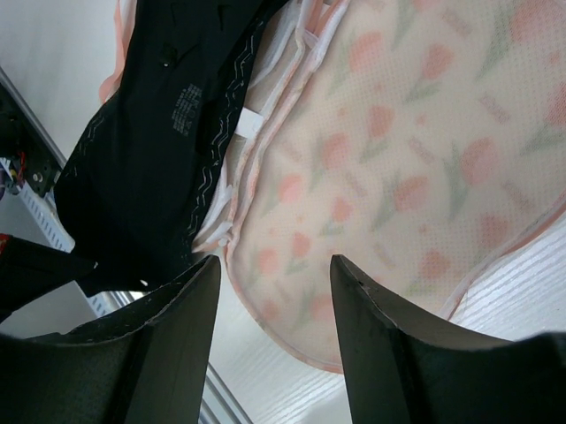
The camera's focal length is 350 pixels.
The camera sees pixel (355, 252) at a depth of 272 millimeters.
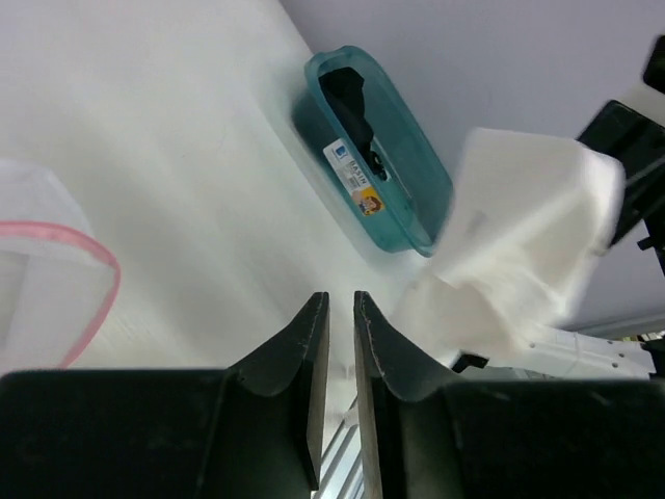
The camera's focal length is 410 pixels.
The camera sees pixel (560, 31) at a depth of 613 millimeters.
